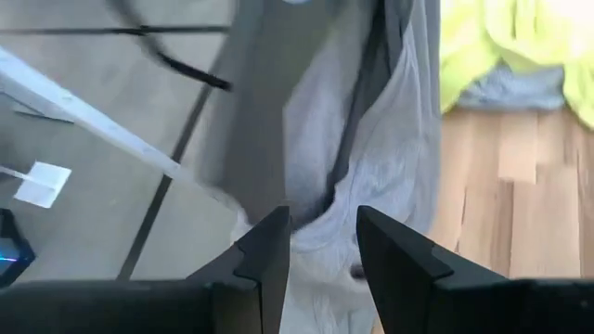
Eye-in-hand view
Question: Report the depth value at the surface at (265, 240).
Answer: 0.08 meters.

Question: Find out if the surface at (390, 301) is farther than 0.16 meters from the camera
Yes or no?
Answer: No.

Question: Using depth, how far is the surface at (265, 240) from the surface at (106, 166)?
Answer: 2.07 meters.

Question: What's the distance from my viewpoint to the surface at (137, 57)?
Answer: 2.17 meters.

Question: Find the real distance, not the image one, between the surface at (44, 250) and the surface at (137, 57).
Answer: 1.39 meters.

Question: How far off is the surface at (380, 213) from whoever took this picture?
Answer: 0.10 meters.

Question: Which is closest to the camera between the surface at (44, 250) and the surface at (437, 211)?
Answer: The surface at (437, 211).

